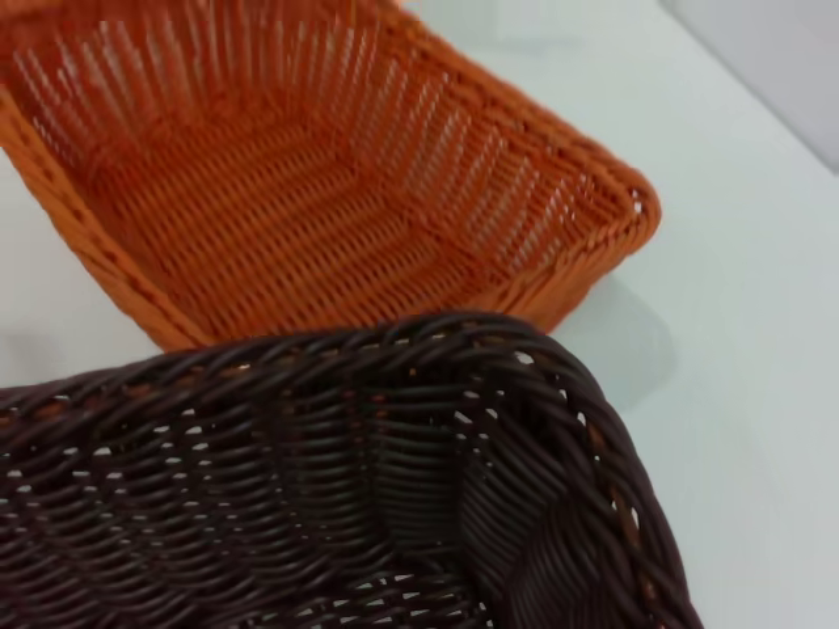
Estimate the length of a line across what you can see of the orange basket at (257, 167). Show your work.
True span ≈ 25.3 cm
Edges: (21, 174), (637, 174)
Apparent span = 637 − 21 = 616 px
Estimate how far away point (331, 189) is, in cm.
44.1
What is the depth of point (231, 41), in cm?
45.6
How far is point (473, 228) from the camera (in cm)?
41.1
